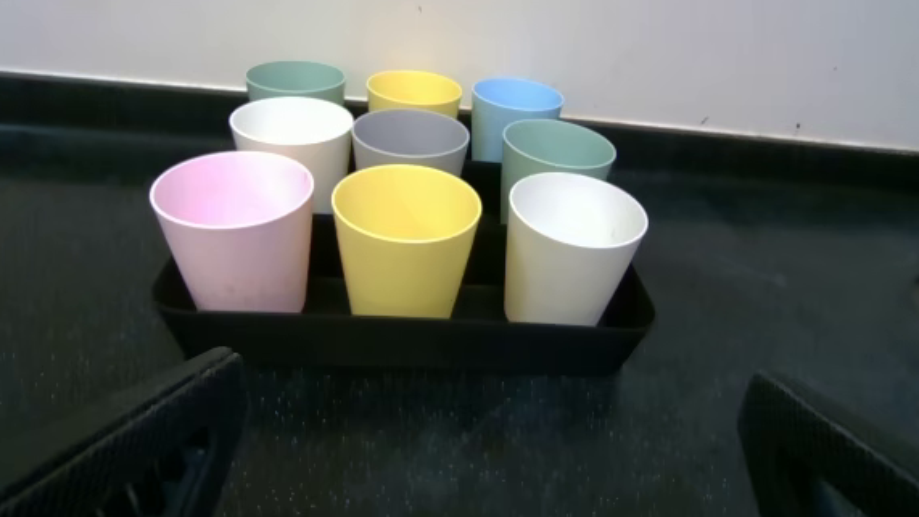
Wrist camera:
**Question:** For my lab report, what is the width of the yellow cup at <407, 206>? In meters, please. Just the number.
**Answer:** 0.063

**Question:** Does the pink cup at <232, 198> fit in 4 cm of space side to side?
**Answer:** No

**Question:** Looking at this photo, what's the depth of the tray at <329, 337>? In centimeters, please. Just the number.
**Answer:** 26.2

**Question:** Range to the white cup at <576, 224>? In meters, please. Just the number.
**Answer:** 0.300

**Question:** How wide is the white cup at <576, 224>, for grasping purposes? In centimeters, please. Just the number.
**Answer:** 6.4

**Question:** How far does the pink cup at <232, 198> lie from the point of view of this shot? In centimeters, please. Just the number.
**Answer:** 28.2

